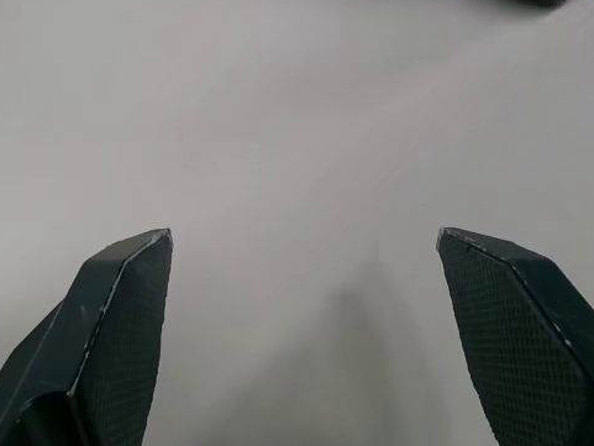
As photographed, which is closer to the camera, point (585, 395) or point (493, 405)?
point (585, 395)

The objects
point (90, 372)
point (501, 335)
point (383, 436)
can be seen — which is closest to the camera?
point (90, 372)

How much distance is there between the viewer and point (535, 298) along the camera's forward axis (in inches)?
2.82

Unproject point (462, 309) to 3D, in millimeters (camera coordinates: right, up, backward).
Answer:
(31, -16, -96)

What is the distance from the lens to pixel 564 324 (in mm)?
68

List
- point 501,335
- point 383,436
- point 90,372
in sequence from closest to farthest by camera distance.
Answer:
point 90,372, point 501,335, point 383,436

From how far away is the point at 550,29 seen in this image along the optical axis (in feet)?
0.615

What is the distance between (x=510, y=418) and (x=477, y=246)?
1.11 inches

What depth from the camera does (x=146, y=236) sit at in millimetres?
92

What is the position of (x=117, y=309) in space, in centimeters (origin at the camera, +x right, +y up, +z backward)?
(-2.6, -1.3, -6.9)

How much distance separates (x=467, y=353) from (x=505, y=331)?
0.055 ft

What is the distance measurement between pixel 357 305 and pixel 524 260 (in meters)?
0.054

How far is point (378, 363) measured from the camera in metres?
0.116

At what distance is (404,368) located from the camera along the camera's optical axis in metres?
0.114

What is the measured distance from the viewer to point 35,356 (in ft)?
0.197

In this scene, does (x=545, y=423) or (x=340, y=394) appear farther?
(x=340, y=394)

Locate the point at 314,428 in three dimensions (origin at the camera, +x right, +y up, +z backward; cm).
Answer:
(0.4, -4.5, -10.8)

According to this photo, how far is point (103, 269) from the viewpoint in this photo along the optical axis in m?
0.073

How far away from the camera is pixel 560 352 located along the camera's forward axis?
2.59 inches

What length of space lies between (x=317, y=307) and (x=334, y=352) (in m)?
0.013

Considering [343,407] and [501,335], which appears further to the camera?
[343,407]

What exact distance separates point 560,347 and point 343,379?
58 mm
